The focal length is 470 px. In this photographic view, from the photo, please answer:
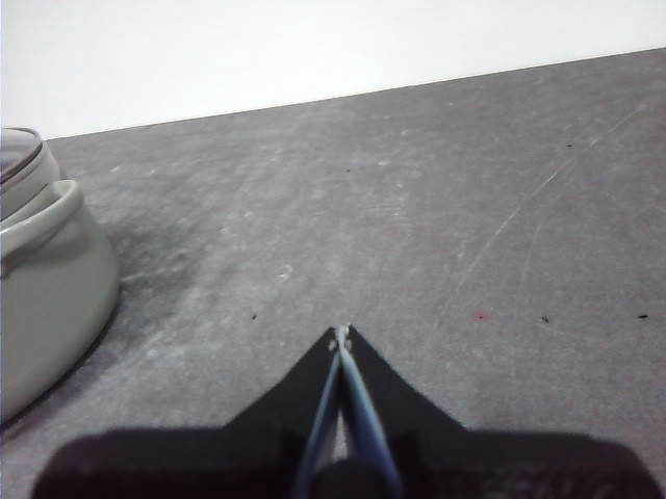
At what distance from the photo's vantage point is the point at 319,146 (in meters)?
0.597

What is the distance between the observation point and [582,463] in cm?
5.3

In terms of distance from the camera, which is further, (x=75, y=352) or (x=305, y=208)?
(x=305, y=208)

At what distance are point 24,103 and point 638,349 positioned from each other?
1.039 m

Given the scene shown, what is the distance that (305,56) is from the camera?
73.9 cm

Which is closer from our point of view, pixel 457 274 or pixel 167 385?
pixel 167 385

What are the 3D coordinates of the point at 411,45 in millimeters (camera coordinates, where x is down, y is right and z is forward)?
(-302, 104, 701)

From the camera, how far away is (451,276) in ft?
1.088

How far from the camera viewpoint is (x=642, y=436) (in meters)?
0.213

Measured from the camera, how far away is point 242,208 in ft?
1.613

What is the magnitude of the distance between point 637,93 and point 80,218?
22.46 inches

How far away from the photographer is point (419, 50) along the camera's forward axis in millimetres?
702

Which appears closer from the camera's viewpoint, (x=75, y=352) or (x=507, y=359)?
(x=507, y=359)

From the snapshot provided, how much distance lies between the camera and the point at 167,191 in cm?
57.3

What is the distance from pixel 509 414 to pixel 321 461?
0.559ft

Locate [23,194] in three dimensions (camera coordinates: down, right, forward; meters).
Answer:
(-0.032, -0.189, 0.280)

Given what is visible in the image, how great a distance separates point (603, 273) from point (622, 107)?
295 mm

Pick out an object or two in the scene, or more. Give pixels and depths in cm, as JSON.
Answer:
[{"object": "pot", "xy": [47, 282], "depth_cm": 28.6}]
